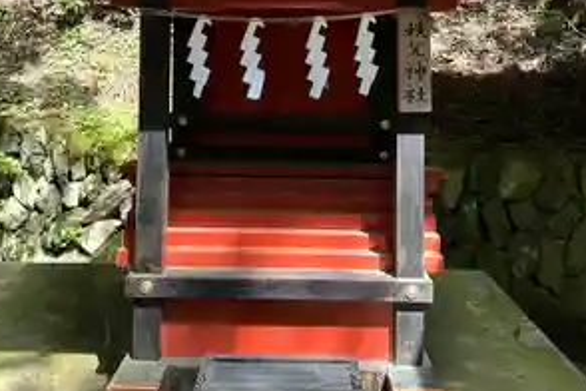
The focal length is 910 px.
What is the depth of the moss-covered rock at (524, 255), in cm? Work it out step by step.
Endpoints: (521, 233), (521, 277)
True size: about 39.7 cm
Apparent size = 277 - 233 = 44 px
Distance from the camera = focal length * true size / apparent size = 910 * 39.7 / 44 = 821.1 cm
